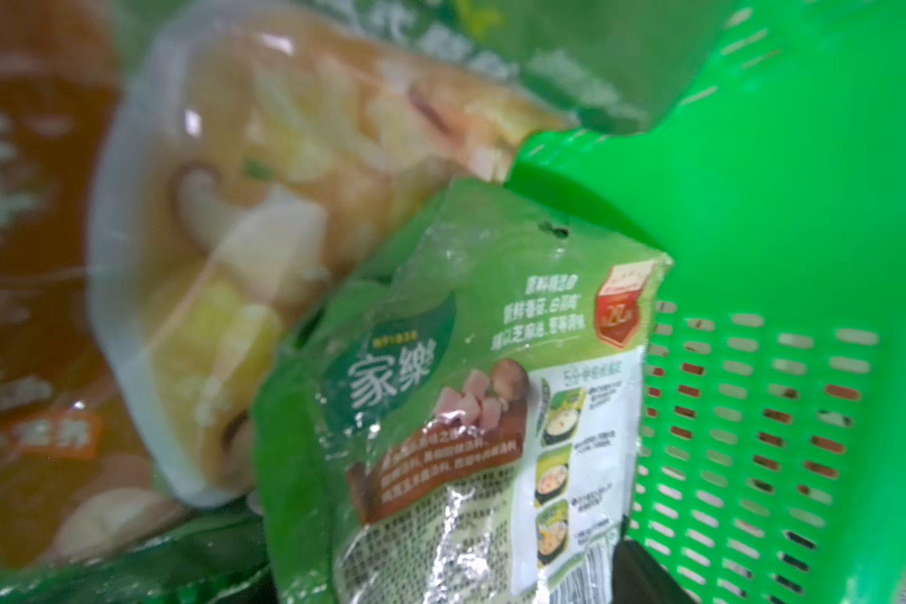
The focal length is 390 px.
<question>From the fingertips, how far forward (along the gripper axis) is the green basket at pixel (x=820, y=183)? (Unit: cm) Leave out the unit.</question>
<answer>3.2</answer>
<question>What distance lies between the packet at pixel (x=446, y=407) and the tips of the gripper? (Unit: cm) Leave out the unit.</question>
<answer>4.0</answer>
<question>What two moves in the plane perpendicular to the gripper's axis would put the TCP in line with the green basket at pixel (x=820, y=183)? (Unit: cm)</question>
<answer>8.0 to the right, then 7.8 up</answer>
